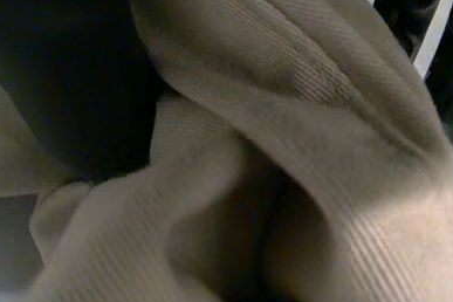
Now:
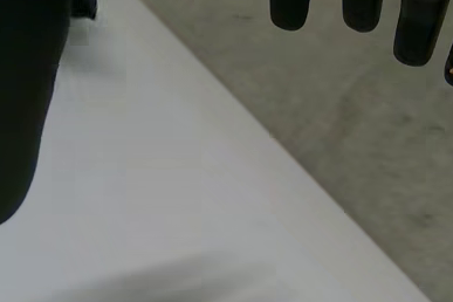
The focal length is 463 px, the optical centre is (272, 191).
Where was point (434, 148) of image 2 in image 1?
out of view
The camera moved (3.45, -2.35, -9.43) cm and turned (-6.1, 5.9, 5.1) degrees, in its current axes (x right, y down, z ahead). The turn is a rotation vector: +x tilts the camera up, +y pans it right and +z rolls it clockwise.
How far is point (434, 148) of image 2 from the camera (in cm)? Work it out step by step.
Match in image 1: out of view, so can't triangulate
Estimated depth ~ 61.2 cm
